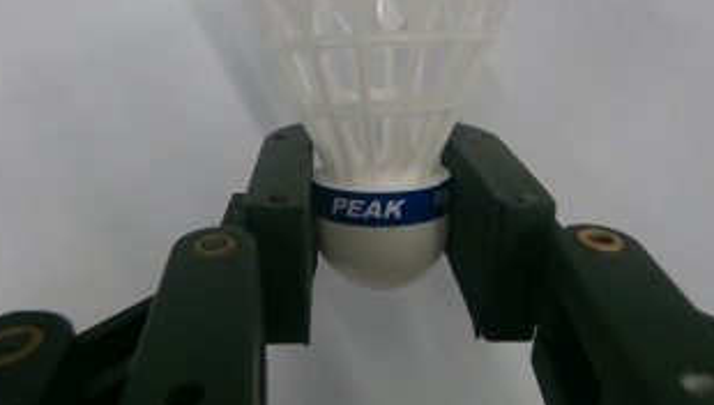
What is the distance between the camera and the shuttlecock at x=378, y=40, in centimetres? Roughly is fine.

~8 cm

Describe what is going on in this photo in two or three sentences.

A dark two-fingered gripper is holding a white shuttlecock by its rounded base. The base has a blue band with the word PEAK printed on it in white. Behind it is a plain, pale grey surface.

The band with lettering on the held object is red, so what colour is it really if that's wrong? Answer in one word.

Blue

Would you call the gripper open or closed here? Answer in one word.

Closed

